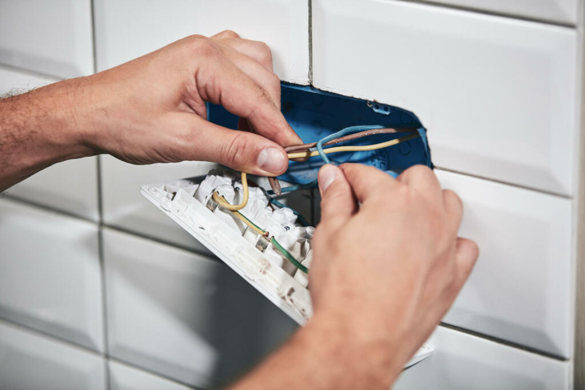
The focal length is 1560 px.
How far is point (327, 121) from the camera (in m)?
0.96
